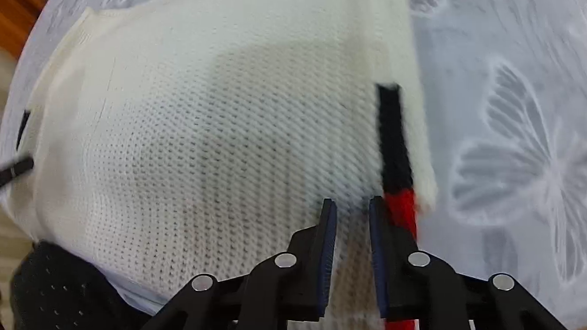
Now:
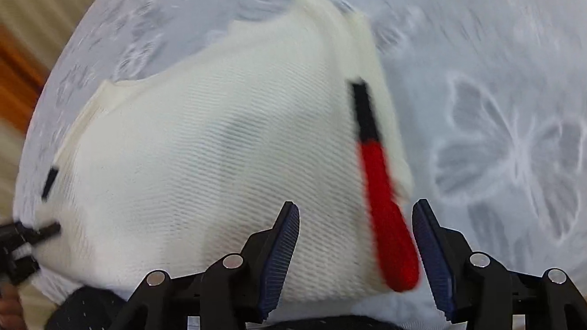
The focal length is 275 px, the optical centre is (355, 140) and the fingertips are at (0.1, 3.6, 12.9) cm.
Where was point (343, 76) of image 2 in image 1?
[367, 48]
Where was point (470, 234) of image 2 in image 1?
[479, 262]
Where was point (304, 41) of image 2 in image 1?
out of view
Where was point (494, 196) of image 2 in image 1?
[516, 223]
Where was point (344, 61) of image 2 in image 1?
[369, 27]
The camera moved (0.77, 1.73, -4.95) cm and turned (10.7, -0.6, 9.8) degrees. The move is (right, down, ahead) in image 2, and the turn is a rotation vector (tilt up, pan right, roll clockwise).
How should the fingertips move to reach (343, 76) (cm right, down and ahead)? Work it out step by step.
Match in image 1: (367, 48)
Lens distortion: too large to triangulate
Estimated depth ≈ 19.4 cm
Right of the camera = (x − centre x) × depth ÷ focal length = (343 − 355) × 19.4 ÷ 275 = -0.8 cm
Down from the camera = (y − centre y) × depth ÷ focal length = (76 − 140) × 19.4 ÷ 275 = -4.5 cm
From the fingertips = (right, down, depth) − fingertips = (-0.8, -4.5, 19.4) − (0.1, 3.6, 12.9) = (-0.9, -8.1, 6.5) cm
Between the fingers? no
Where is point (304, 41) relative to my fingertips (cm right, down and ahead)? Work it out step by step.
Match in image 1: out of view, so can't triangulate
Estimated depth ≈ 22.0 cm
Right of the camera ≈ -4.3 cm
Down from the camera ≈ -8.3 cm
From the fingertips = (right, down, depth) − fingertips = (-4.3, -8.3, 22.0) − (0.1, 3.6, 12.9) = (-4.4, -11.9, 9.1) cm
Between the fingers? no
